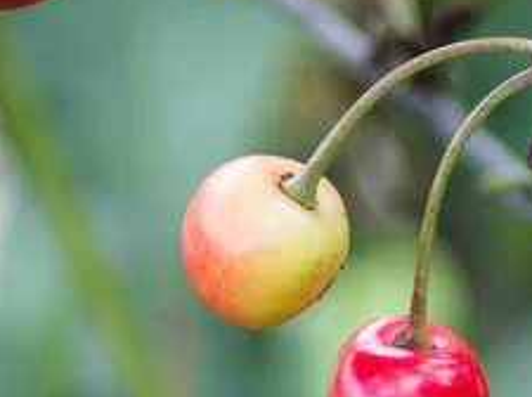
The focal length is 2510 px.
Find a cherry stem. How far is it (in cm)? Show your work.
Pixel: (438, 197)
Edge pixels: (403, 343), (526, 69)
Span in the image = √((526 - 403)² + (343 - 69)²) = 300 px
Actual span ≈ 3.1 cm
Depth = focal length × actual span / span in the image = 2510 × 3.1 / 300 = 25.9 cm
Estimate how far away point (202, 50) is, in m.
0.54
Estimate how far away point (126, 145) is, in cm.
54.0
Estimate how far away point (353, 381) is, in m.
0.26
